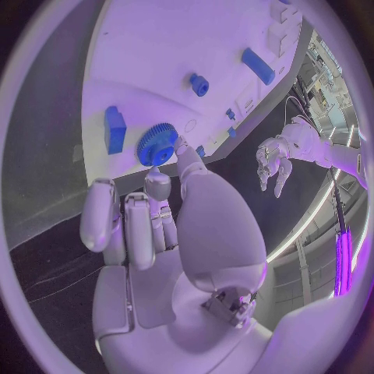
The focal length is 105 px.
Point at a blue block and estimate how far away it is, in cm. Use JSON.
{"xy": [115, 128], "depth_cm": 5.7}
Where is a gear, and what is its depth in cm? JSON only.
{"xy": [159, 143], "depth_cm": 12.2}
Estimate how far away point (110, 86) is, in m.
0.051
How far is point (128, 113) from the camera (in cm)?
7.9
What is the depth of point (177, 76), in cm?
7.5
